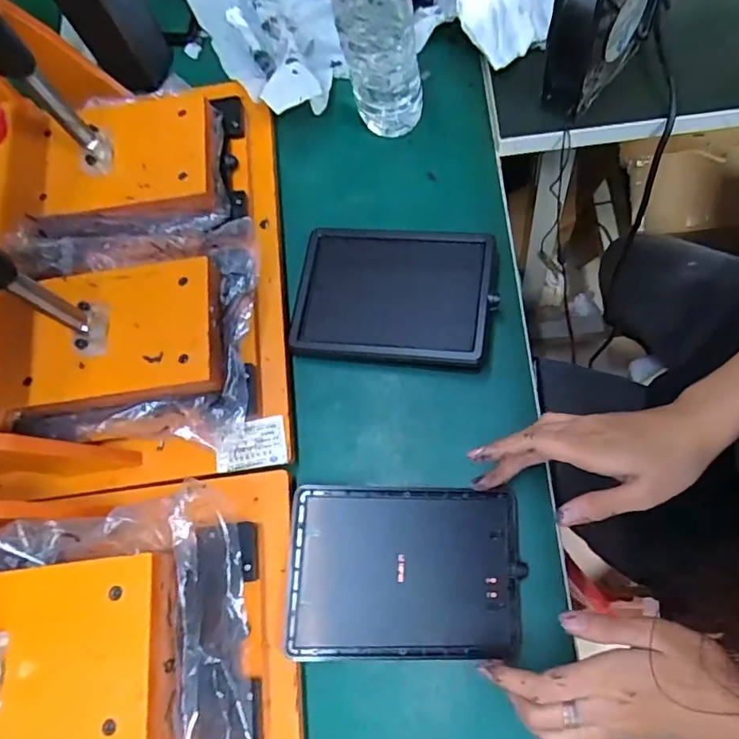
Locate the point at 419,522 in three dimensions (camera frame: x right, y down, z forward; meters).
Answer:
(0.040, 0.116, 0.386)

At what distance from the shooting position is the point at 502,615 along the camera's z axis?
0.356 meters

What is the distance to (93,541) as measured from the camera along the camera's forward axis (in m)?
0.352

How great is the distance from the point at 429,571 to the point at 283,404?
172 millimetres

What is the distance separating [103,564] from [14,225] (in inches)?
12.13

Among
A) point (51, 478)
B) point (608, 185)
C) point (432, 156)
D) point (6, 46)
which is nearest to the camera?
point (6, 46)

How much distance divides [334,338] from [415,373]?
0.239 feet

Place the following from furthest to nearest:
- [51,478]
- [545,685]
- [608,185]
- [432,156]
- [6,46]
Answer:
[608,185] > [432,156] > [51,478] > [6,46] > [545,685]

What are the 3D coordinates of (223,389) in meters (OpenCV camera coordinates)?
(-0.106, 0.018, 0.423)

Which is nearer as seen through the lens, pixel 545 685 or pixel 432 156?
pixel 545 685

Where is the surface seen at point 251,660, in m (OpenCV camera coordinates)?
(-0.077, 0.198, 0.357)

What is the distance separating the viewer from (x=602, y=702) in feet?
0.900

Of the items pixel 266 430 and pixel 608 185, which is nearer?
pixel 266 430

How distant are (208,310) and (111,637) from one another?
22.7 centimetres

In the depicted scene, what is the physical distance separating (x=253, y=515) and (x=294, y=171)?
0.309m

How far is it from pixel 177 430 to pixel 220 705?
18.3 centimetres

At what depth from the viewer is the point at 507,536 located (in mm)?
376

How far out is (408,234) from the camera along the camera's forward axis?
0.467 metres

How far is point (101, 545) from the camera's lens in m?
0.350

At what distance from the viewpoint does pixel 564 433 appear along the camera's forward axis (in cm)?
33.1

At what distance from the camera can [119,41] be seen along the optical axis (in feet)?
1.799

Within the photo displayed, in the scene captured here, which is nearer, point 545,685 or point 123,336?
point 545,685

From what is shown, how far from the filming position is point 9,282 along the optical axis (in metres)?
0.358
